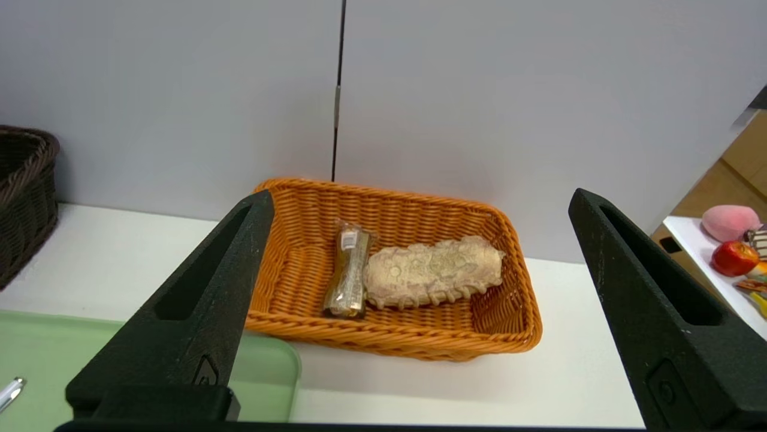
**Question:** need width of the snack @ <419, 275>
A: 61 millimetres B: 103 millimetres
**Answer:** A

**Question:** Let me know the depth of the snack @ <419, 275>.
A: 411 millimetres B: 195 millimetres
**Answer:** A

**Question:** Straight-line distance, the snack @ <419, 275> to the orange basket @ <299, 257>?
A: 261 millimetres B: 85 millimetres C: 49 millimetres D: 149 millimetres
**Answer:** D

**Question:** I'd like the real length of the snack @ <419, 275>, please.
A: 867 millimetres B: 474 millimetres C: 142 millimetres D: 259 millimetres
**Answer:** C

